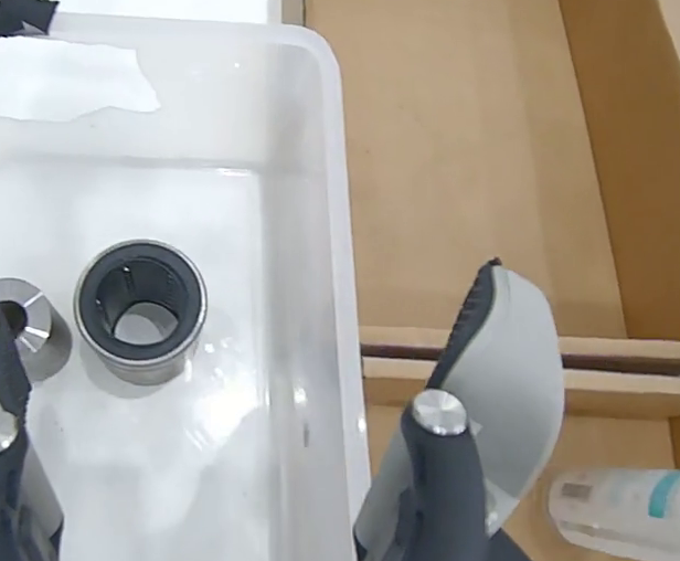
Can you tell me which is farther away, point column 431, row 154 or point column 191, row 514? Point column 431, row 154 is farther.
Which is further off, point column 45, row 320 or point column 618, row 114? The more distant is point column 618, row 114.
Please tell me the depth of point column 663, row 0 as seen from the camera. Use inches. About 13.3 in.
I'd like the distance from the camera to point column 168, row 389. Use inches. 10.1 in.
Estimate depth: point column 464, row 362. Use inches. Approximately 3.9 in.
